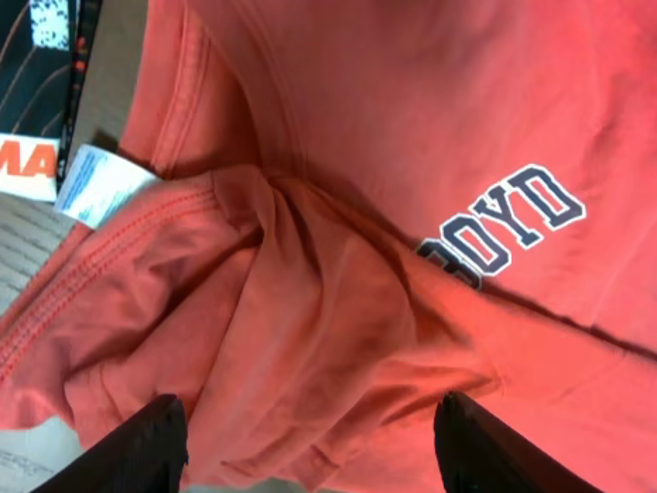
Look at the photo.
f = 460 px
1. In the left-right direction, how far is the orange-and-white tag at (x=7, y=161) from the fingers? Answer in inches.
4.4 inches to the left
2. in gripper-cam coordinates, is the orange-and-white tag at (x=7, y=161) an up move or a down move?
Up
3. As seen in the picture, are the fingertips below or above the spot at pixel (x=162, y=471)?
Above
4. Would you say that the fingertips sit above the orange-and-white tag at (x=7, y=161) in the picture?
No
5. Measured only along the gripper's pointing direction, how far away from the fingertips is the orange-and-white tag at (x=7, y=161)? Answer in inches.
~3.7 inches
